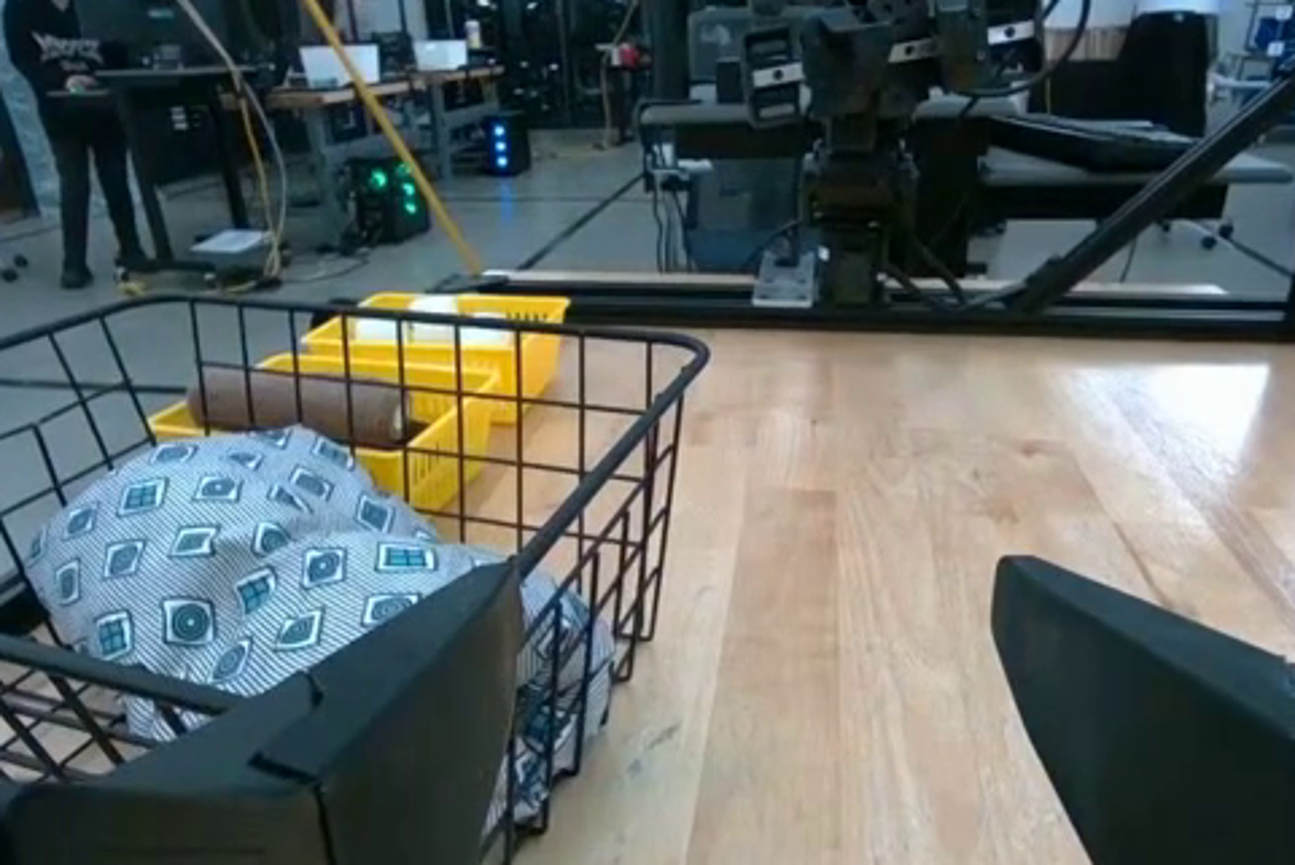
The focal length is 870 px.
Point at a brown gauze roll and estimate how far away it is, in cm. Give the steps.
Location: (232, 383)
Endpoints: (189, 393), (406, 417)
Span in the image = √((406 - 189)² + (417 - 393)²) = 218 px
Physical span ≈ 11.0 cm
Depth = focal length · physical span / span in the image = 870 · 11.0 / 218 = 43.9 cm
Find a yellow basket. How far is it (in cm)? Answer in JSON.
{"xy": [477, 357], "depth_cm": 55.9}
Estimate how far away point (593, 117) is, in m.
6.019
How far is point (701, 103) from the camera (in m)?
1.166
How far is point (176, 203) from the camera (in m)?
4.520
